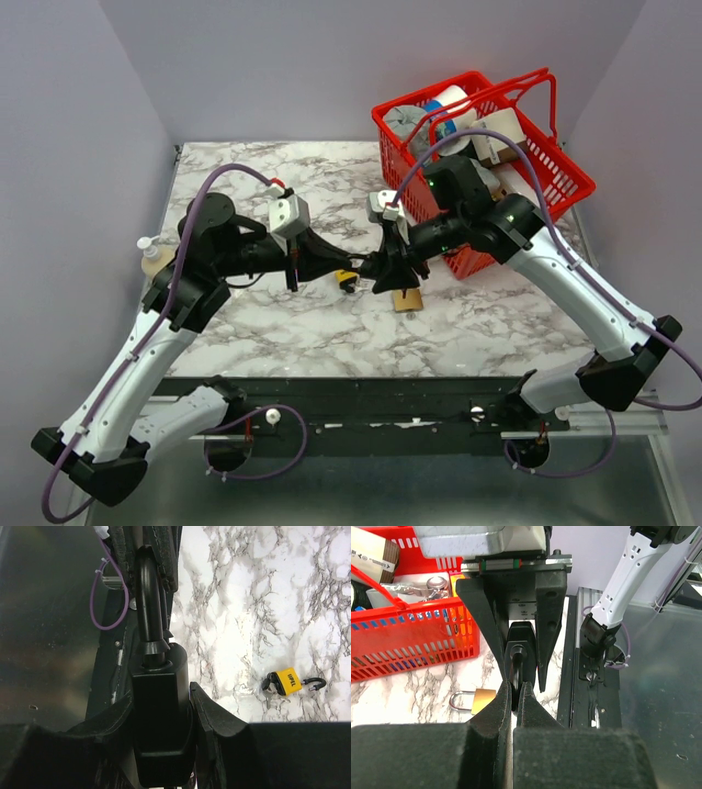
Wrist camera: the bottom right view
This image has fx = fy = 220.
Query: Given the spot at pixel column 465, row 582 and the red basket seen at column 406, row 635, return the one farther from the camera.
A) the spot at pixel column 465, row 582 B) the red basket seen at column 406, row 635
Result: B
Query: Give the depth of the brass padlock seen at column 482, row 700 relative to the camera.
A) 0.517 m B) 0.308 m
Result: A
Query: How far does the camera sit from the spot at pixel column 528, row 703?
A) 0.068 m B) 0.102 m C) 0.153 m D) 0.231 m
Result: B
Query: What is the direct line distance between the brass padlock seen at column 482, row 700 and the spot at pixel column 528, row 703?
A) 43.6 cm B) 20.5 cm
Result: A
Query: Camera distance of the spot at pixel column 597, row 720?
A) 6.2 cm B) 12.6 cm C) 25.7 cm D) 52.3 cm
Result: D
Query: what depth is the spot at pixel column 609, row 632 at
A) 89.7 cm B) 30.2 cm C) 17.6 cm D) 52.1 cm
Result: D
